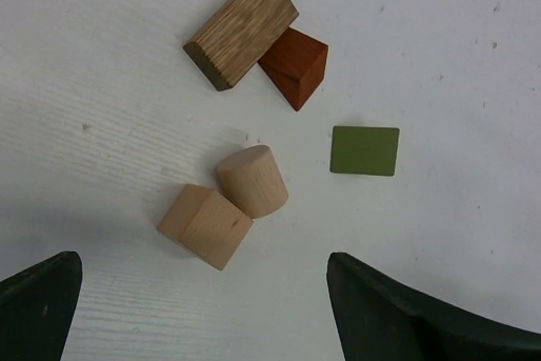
In Hebrew reading order, which of the dark red wedge or the tan cube at (203, 226) would be read last? the tan cube
In the camera's image, would moving the tan cube at (203, 226) straight to the left head it toward the dark red wedge? no
